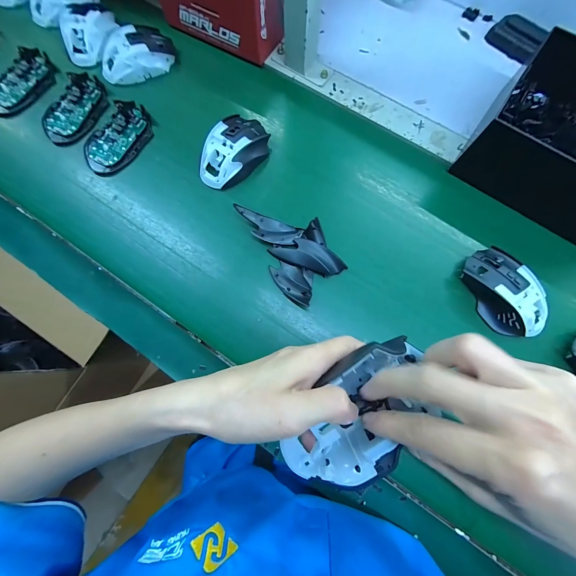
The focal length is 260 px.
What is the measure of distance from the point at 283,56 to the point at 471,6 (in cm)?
34.2

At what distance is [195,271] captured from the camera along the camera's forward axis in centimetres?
33.5

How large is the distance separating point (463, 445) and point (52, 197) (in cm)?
51.2

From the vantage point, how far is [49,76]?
39.7 cm

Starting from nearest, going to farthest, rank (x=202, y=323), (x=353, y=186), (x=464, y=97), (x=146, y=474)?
(x=202, y=323) < (x=353, y=186) < (x=464, y=97) < (x=146, y=474)

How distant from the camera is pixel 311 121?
39.1 centimetres

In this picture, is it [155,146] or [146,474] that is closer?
[155,146]

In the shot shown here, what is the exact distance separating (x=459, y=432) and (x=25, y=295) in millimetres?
714

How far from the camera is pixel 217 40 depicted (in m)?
0.410

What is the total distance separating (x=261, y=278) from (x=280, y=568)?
0.258 metres

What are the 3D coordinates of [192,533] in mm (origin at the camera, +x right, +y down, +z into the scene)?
(-69, 177, 186)

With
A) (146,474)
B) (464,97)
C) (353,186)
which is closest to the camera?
(353,186)

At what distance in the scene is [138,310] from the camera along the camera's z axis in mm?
323

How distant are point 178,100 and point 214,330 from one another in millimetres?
358

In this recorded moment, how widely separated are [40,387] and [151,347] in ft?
0.717

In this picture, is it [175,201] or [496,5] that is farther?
[496,5]

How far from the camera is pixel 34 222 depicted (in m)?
0.353

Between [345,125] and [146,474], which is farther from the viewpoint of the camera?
[146,474]

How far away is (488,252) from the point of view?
1.080ft

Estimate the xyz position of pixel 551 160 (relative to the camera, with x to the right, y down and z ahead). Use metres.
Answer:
(0.295, -0.143, 0.290)

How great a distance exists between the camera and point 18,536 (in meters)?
0.172

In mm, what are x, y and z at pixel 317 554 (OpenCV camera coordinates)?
(22, 201, 194)

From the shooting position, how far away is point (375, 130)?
1.265 feet
